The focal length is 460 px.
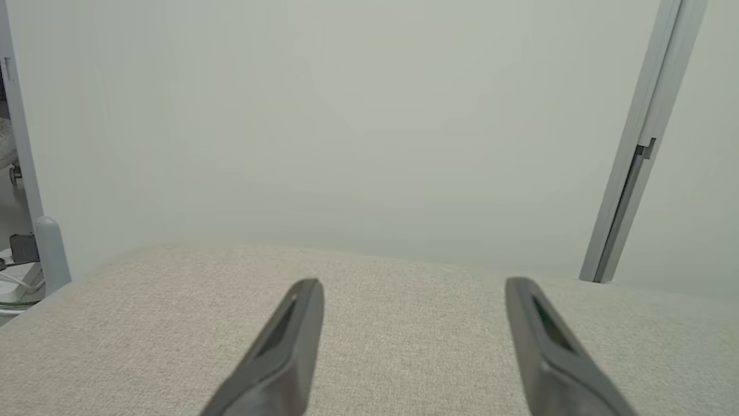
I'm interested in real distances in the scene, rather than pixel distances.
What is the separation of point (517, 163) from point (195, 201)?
534 millimetres

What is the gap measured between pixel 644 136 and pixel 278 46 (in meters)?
0.574

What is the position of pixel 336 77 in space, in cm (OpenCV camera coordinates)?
(-4.8, -19.4, 70.5)

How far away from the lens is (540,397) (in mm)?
75

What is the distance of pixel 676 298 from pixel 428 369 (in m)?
0.318

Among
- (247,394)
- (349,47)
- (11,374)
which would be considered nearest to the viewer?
(247,394)

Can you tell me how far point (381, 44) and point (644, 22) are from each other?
0.378 meters

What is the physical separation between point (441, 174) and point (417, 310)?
0.383m

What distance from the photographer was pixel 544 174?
0.723m

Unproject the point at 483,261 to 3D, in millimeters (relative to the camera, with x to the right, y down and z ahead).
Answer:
(196, 92, 778)

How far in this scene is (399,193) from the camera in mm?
759

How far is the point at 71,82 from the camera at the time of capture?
29.40 inches

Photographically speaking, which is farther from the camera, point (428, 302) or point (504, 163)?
point (504, 163)

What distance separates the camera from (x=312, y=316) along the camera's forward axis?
0.308ft

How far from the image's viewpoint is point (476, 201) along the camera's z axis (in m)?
0.750

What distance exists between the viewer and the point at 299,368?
0.084m

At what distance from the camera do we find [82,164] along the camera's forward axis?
0.806m

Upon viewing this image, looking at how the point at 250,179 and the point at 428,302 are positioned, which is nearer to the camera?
the point at 428,302

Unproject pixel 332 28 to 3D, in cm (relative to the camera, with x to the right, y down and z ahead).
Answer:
(-5.1, -25.7, 68.0)

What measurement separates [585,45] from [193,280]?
599 millimetres

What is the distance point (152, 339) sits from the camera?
1.142 ft

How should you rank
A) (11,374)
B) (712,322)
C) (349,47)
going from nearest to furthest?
(11,374) → (712,322) → (349,47)

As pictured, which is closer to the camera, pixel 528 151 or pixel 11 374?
pixel 11 374
